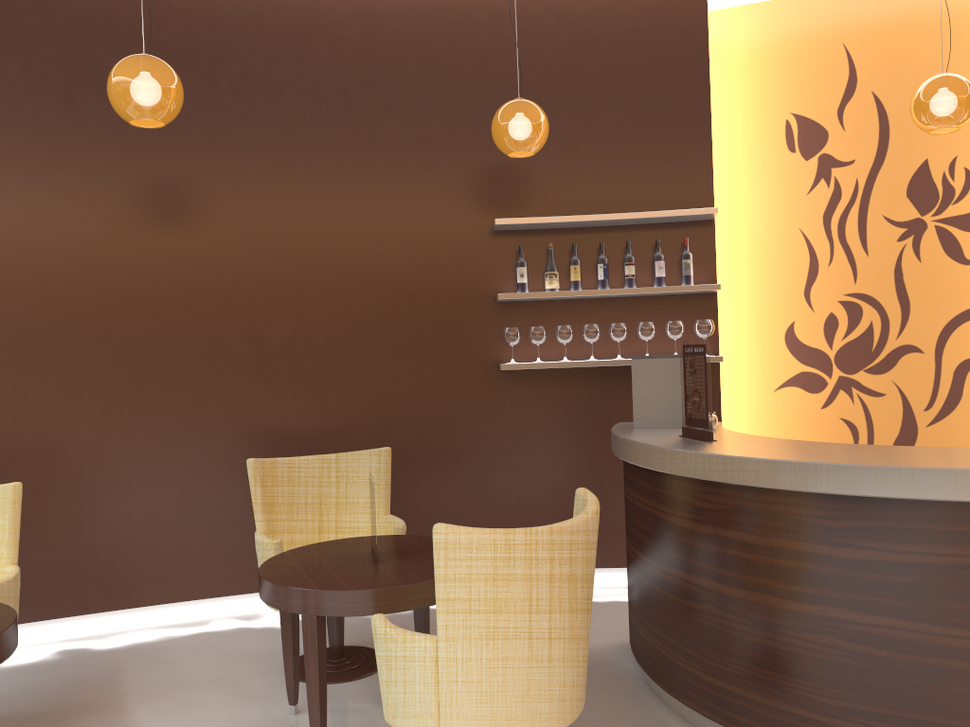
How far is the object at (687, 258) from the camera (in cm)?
505.1
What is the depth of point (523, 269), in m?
5.090
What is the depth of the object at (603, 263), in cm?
511.7
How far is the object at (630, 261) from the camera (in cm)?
509.9
